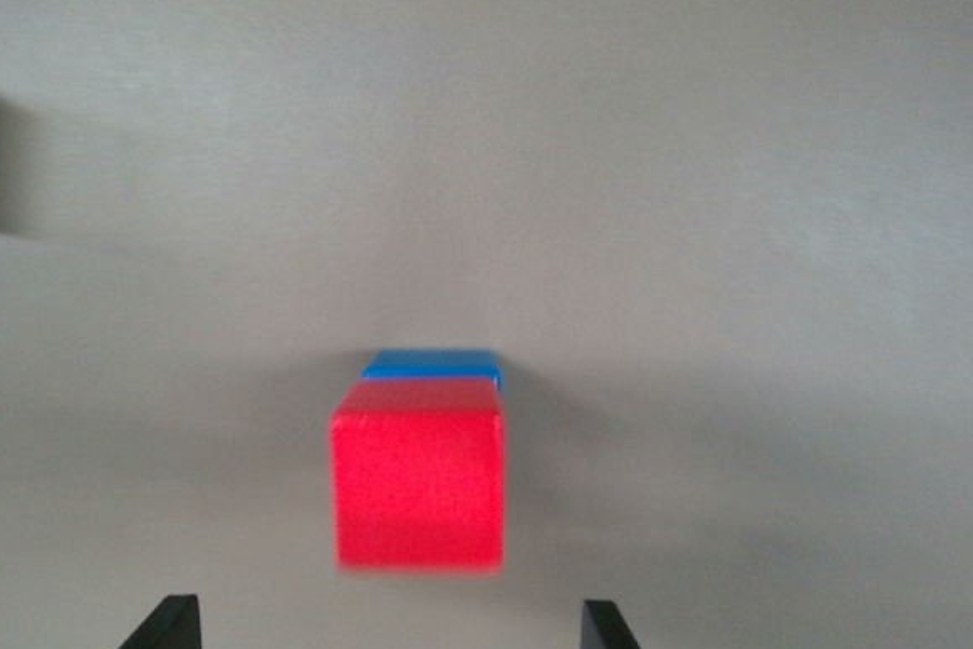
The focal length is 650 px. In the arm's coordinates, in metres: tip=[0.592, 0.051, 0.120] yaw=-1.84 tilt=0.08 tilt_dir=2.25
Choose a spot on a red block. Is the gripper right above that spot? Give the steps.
Red block: pixel (416, 483)
Where the gripper would land: (406, 566)
Error right in the image ≈ 0.003 m
Error up in the image ≈ 0.026 m
Image right, in the arm's axes = (cos(yaw), sin(yaw)) = (cos(-1.84), sin(-1.84)) = (-0.266, -0.964)
Image up, in the arm's axes = (-sin(yaw), cos(yaw)) = (0.964, -0.266)
Move = error right × image right + error up × image up = 0.003 × (-0.266, -0.964) + 0.026 × (0.964, -0.266) = (0.024, -0.010) m
New position = tip + move = (0.592, 0.051) + (0.024, -0.010) = (0.616, 0.041) m
Length of the move = √(0.024² + (-0.010)²) = 0.026 m
Lined up (within 0.02 m)? 0.026 ≥ 0.02, so no
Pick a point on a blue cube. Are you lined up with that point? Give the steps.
Blue cube: pixel (431, 366)
Where the gripper would land: (406, 566)
Error right in the image ≈ 0.005 m
Error up in the image ≈ 0.048 m
Image right, in the arm's axes = (cos(yaw), sin(yaw)) = (cos(-1.84), sin(-1.84)) = (-0.266, -0.964)
Image up, in the arm's axes = (-sin(yaw), cos(yaw)) = (0.964, -0.266)
Move = error right × image right + error up × image up = 0.005 × (-0.266, -0.964) + 0.048 × (0.964, -0.266) = (0.045, -0.018) m
New position = tip + move = (0.592, 0.051) + (0.045, -0.018) = (0.637, 0.033) m
Length of the move = √(0.045² + (-0.018)²) = 0.048 m
Lined up (within 0.02 m)? 0.048 ≥ 0.02, so no
